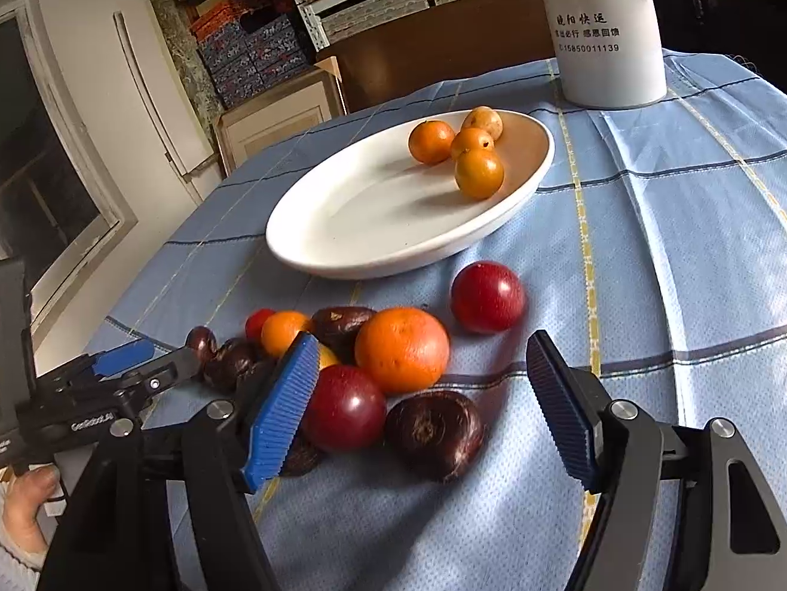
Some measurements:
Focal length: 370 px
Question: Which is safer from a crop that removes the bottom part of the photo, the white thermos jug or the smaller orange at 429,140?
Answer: The white thermos jug.

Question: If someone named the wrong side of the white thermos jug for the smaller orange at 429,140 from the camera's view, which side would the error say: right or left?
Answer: Right.

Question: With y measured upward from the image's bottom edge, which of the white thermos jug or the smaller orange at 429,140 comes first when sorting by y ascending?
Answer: The smaller orange.

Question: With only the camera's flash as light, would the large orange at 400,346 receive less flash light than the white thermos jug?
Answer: No.

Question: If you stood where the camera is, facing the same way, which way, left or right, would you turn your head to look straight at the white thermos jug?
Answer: Right.

